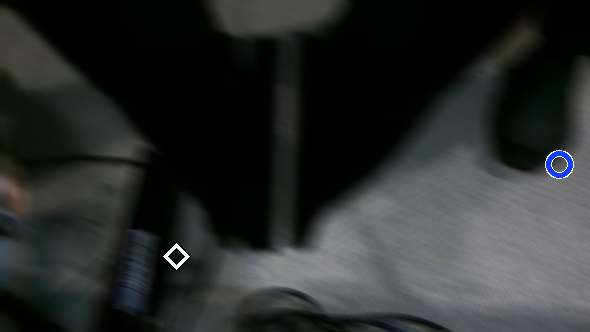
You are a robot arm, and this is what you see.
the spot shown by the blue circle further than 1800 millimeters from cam nope
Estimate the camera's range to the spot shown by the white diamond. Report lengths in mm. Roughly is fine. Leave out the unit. 682
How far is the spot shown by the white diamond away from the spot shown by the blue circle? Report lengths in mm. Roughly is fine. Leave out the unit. 634
